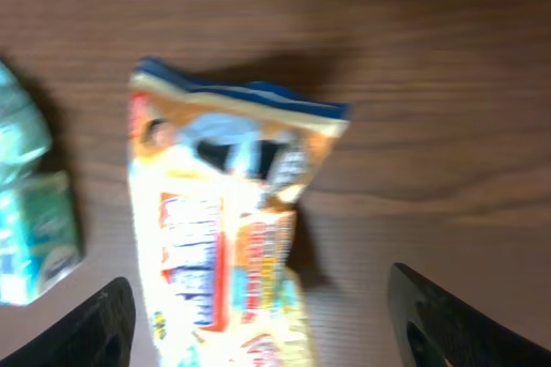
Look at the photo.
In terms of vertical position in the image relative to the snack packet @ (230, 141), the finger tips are further down.
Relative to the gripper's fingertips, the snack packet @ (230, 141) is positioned 1.0 cm to the left, 1.4 cm up and 9.1 cm forward.
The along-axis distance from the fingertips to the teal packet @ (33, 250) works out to 10.4 cm.
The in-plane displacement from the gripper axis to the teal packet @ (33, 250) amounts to 13.7 cm to the left and 6.4 cm down.
